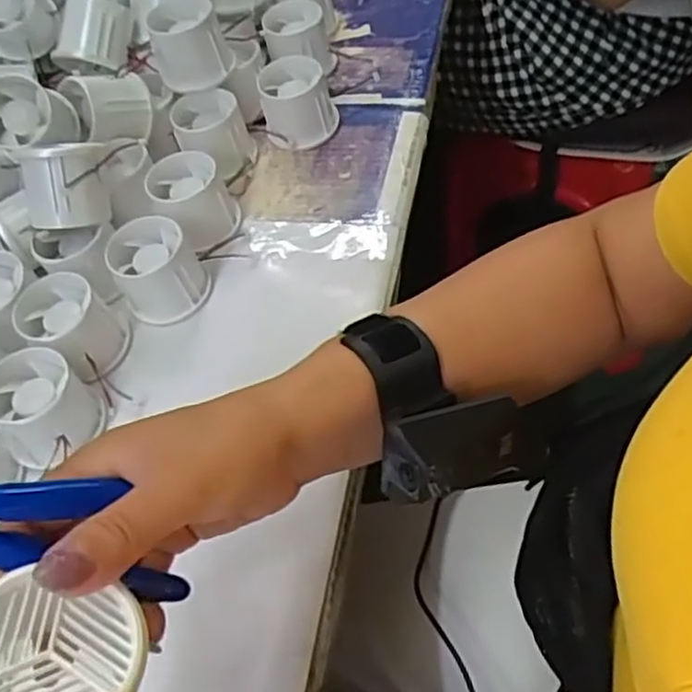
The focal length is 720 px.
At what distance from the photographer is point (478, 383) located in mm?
350

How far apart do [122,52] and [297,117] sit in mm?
145

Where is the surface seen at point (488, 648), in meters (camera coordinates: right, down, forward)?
(0.097, 0.205, 0.507)

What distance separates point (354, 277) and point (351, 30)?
0.964 feet

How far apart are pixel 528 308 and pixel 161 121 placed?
0.34 m

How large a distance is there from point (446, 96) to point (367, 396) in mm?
643

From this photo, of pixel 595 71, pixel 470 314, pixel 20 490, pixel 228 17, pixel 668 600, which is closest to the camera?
pixel 668 600

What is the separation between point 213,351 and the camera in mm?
474

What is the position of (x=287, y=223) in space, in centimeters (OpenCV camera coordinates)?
(-4.2, -8.9, 51.3)

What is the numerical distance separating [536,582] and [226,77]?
1.362 ft

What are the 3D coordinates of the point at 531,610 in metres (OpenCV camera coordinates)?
(0.114, 0.161, 0.453)

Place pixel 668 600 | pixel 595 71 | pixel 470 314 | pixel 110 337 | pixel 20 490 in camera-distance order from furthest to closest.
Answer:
pixel 595 71 > pixel 110 337 > pixel 470 314 > pixel 20 490 > pixel 668 600

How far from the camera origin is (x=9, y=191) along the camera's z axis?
0.51 meters

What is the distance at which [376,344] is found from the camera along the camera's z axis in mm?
326

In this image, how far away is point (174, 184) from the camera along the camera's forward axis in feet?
1.65

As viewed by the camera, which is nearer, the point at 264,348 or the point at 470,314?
the point at 470,314

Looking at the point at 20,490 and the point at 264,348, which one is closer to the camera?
the point at 20,490

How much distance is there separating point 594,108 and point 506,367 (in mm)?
568

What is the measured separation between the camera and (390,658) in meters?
0.54

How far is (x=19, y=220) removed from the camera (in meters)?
0.48

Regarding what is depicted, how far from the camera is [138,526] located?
0.810 feet

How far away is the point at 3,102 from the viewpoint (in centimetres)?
48.5
